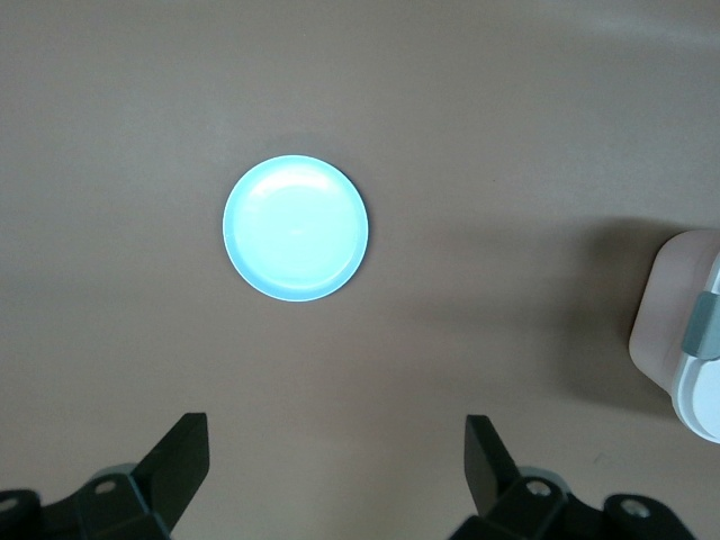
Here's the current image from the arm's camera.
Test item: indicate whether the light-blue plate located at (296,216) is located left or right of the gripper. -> Left
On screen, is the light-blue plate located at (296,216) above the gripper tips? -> Yes
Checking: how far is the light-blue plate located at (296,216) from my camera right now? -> 56.5 centimeters
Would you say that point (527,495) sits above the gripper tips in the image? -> No
